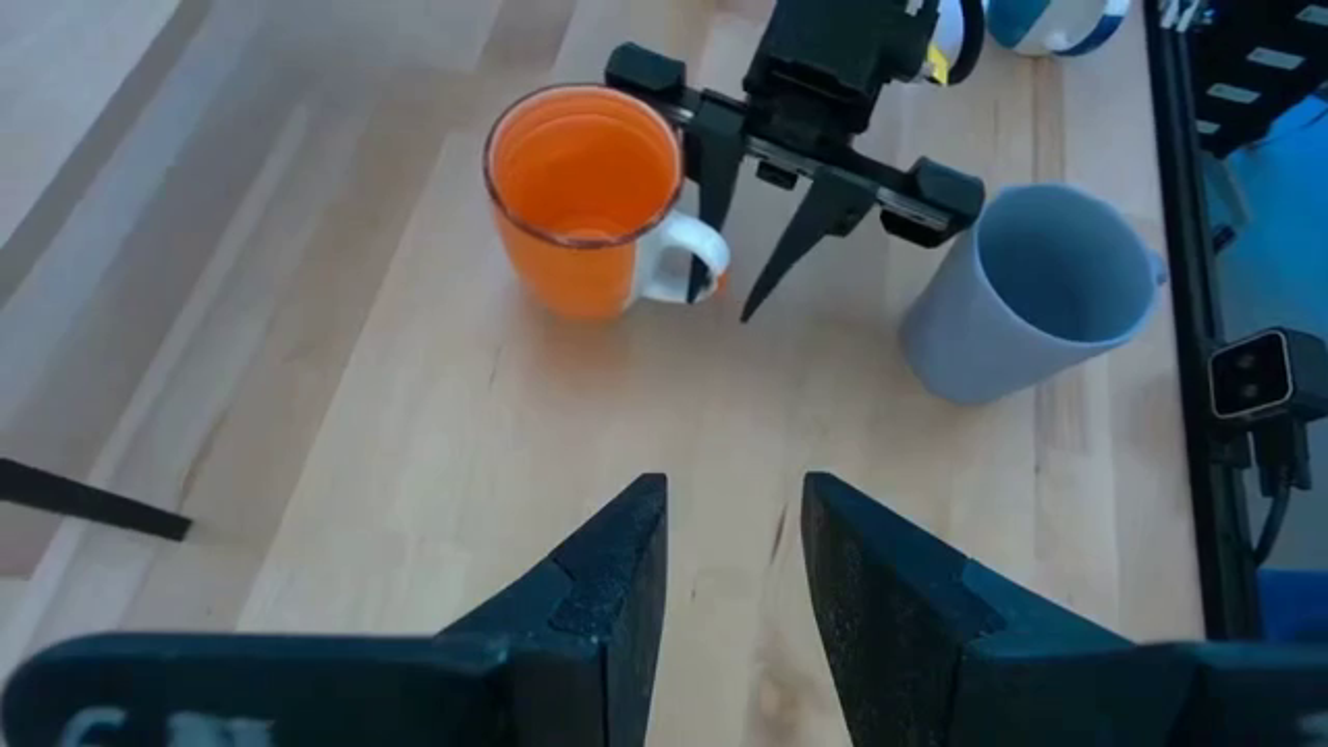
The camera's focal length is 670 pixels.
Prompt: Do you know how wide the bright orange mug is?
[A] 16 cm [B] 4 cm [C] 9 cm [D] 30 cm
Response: [C] 9 cm

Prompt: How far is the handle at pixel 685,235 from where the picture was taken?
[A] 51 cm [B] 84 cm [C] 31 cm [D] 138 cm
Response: [C] 31 cm

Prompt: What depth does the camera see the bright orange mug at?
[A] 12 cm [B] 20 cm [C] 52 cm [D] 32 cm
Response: [D] 32 cm

